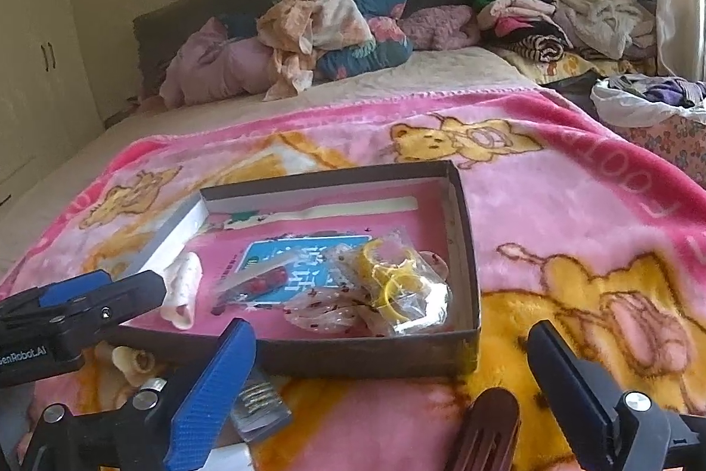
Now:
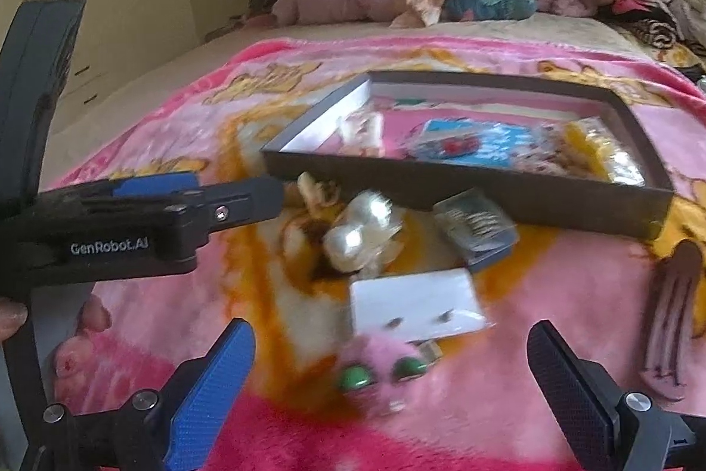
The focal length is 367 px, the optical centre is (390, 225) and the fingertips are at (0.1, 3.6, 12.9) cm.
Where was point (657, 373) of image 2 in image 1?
out of view
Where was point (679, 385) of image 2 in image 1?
out of view
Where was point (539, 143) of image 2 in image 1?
[331, 280]
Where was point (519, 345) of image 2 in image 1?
out of view
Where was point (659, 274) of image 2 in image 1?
[462, 428]
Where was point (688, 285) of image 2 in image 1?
[496, 439]
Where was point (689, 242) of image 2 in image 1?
[496, 391]
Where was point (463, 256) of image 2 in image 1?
[239, 434]
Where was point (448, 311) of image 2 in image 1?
out of view
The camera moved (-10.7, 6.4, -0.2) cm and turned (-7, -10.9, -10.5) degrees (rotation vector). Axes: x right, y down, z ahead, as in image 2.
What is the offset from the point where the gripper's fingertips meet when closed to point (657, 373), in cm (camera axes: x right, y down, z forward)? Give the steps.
Same point in image 1: out of view, so can't triangulate
Depth by eye: about 12.5 cm
Right of the camera: about 12.2 cm
Down from the camera: about 6.8 cm
Offset = (right, down, depth) - fingertips = (12.2, 6.8, 12.5) - (0.1, 3.6, 12.9) = (12.1, 3.2, -0.4) cm
Would the fingertips close on that exact spot? no
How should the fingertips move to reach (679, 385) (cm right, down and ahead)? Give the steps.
Same point in image 1: out of view, so can't triangulate
Depth by eye: about 12.0 cm
Right of the camera: about 13.6 cm
Down from the camera: about 7.5 cm
Offset = (right, down, depth) - fingertips = (13.6, 7.5, 12.0) - (0.1, 3.6, 12.9) = (13.5, 3.9, -0.9) cm
Would the fingertips close on that exact spot? no
